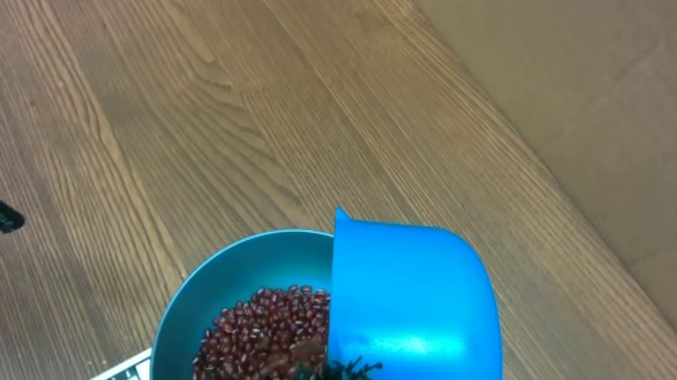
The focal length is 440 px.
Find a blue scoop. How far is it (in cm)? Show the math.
Location: (414, 321)
Endpoints: (329, 339), (500, 349)
Span in pixels = √((500 − 329)² + (349 − 339)²) = 171 px
Real span ≈ 3.9 cm
Depth = focal length × real span ÷ span in pixels = 440 × 3.9 ÷ 171 = 10.0 cm
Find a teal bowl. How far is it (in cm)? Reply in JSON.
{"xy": [279, 258], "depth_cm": 31.3}
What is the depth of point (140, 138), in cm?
41.1
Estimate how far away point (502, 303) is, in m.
0.403
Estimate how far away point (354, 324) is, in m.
0.099
